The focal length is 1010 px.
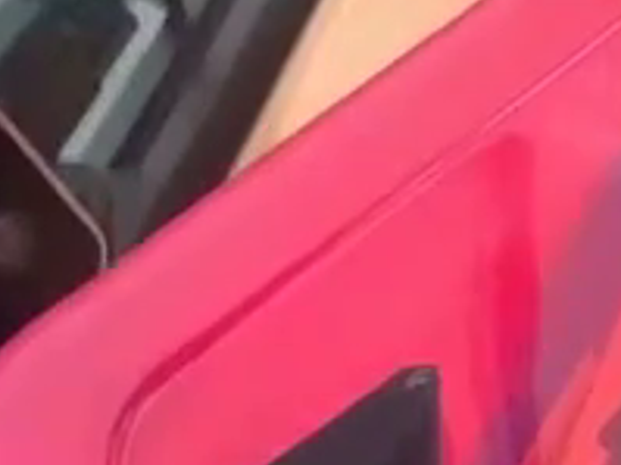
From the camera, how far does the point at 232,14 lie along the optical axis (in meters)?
0.201

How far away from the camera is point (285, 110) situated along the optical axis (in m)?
0.190

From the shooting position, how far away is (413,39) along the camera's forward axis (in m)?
0.192

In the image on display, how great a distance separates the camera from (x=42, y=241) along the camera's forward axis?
16.5 centimetres

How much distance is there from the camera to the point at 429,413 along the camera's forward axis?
9.4 centimetres
